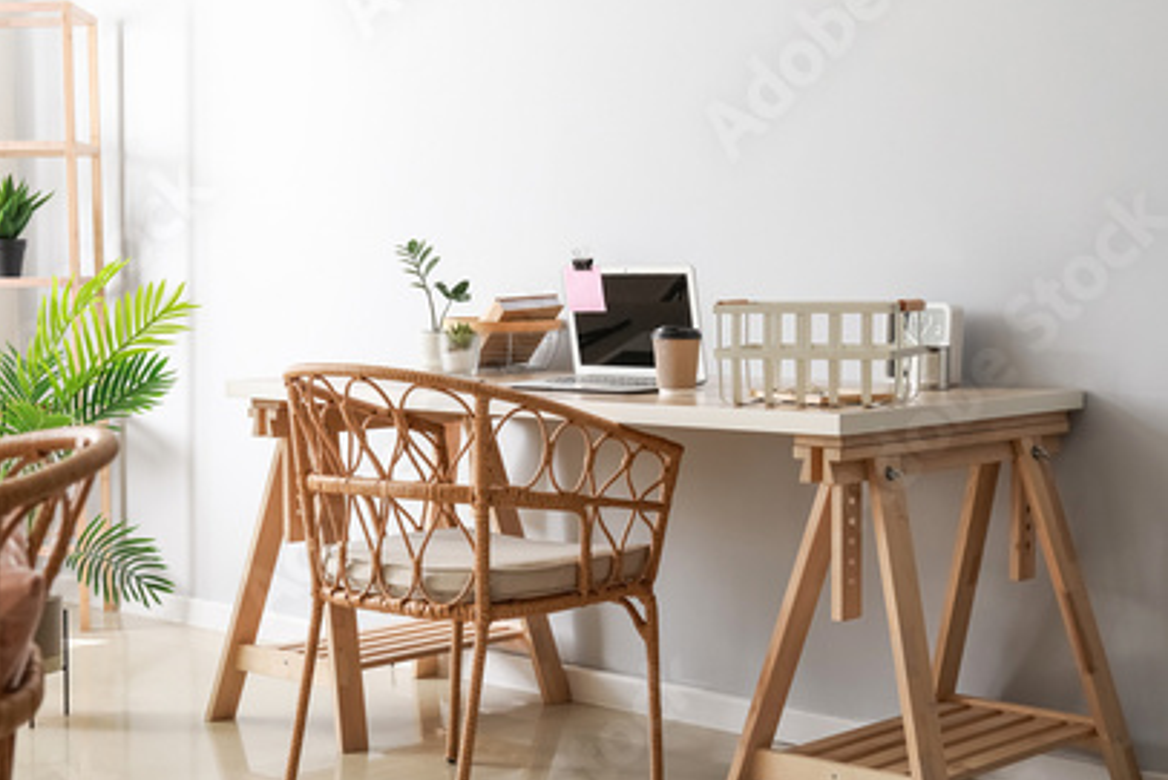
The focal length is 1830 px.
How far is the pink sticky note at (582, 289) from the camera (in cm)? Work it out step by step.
Opposite edges: (585, 269), (585, 313)
Physical size ≈ 8.4 cm
Size in the image = 313 - 269 = 44 px
Distance from the camera = focal length × physical size / size in the image = 1830 × 8.4 / 44 = 349.4 cm
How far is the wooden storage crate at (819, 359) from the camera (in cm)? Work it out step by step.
Opposite edges: (713, 352), (923, 352)
Physical size ≈ 32.3 cm
Size in the image = 923 - 713 = 210 px
Distance from the camera = focal length × physical size / size in the image = 1830 × 32.3 / 210 = 281.5 cm
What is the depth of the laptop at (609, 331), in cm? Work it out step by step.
Opposite edges: (518, 386), (692, 271)
Physical size ≈ 39.9 cm
Size in the image = √((692 - 518)² + (386 - 271)²) = 209 px
Distance from the camera = focal length × physical size / size in the image = 1830 × 39.9 / 209 = 349.4 cm
